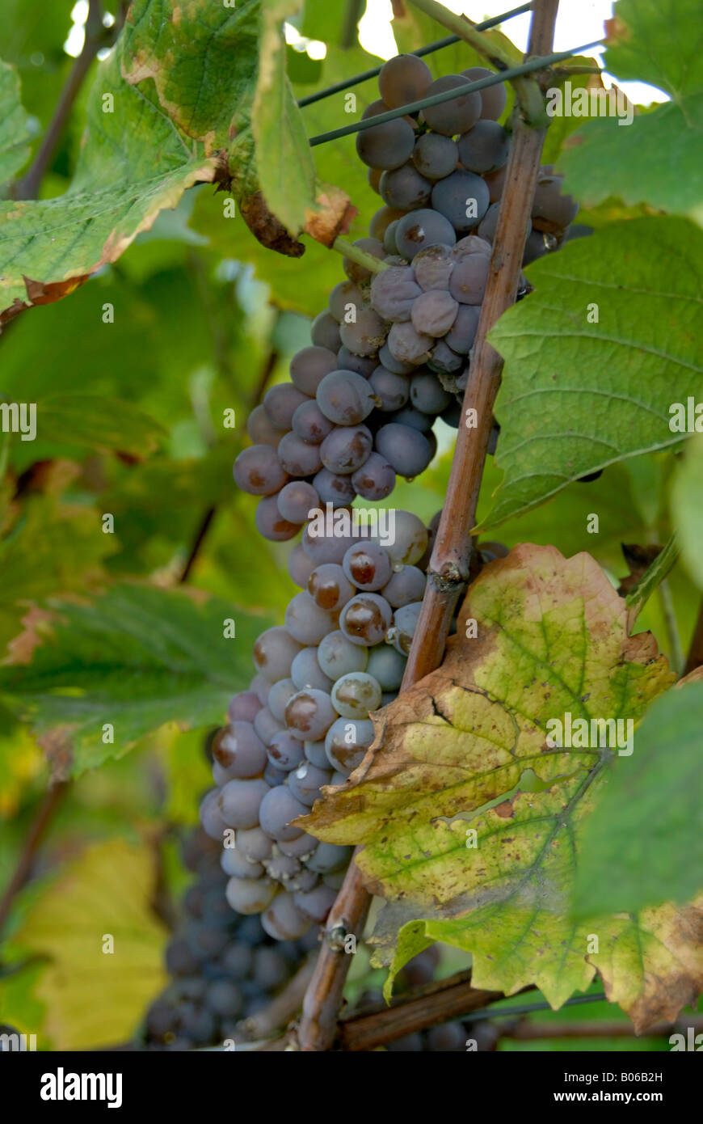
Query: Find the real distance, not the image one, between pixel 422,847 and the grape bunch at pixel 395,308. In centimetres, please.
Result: Going straight from pixel 422,847 to the grape bunch at pixel 395,308 covers 13.3 centimetres.
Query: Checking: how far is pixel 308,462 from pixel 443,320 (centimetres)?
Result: Measured point to point, pixel 308,462 and pixel 443,320 are 5.8 centimetres apart.
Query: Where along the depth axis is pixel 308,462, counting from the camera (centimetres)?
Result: Relative to the camera, pixel 308,462 sits at a depth of 37.6 centimetres.
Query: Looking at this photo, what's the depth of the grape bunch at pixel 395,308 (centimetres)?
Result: The estimated depth of the grape bunch at pixel 395,308 from the camera is 34.8 centimetres.
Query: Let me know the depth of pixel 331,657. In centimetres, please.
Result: Pixel 331,657 is at a depth of 36.9 centimetres.
